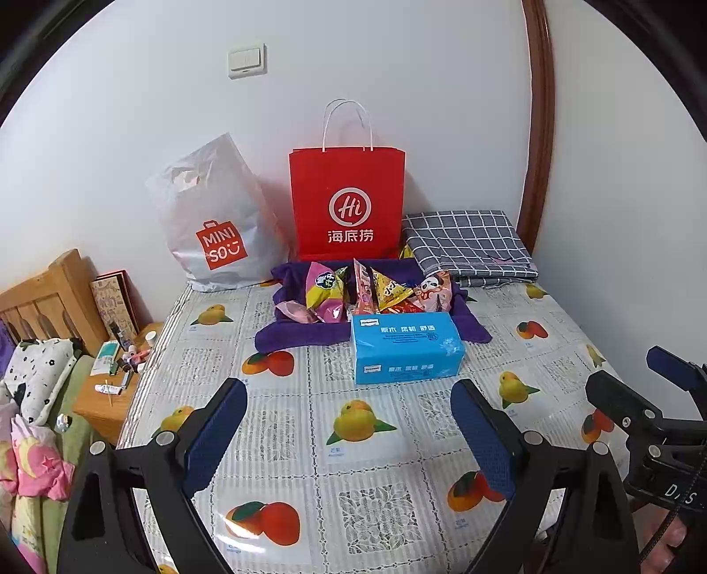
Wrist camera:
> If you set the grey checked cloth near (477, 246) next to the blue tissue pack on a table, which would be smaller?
blue tissue pack
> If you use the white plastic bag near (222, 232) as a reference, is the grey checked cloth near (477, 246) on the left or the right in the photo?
right
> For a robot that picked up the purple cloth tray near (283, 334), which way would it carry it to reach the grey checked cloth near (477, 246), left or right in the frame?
right
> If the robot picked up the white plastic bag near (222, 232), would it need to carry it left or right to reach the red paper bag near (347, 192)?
right
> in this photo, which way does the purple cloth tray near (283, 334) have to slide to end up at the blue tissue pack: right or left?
right
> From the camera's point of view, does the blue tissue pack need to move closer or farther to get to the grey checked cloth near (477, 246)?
farther
